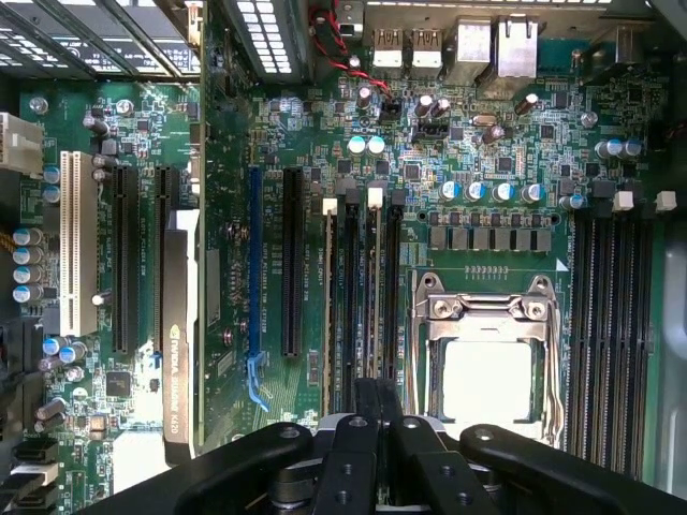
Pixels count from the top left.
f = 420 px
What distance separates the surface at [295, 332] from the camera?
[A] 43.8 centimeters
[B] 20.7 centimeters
[B]
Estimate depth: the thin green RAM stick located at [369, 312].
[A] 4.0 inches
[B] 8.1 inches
[B]
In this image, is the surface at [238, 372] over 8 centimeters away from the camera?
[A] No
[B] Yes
[B]
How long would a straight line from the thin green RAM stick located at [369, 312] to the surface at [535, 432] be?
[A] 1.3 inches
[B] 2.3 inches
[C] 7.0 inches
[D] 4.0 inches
[D]
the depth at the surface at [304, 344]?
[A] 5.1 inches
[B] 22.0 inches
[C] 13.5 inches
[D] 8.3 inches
[D]
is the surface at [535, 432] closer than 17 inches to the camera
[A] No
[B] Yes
[B]
